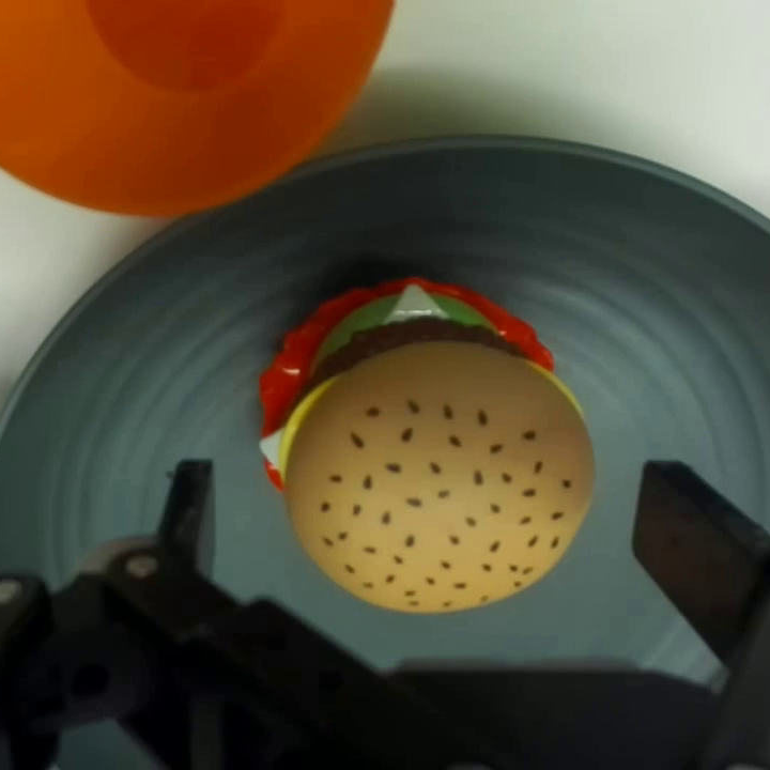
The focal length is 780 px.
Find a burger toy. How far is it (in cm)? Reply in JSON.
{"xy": [426, 440], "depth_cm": 15.8}
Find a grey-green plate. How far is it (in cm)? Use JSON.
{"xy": [697, 322], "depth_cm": 20.6}
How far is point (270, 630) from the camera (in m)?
0.093
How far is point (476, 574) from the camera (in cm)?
16.8
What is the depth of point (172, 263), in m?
0.183
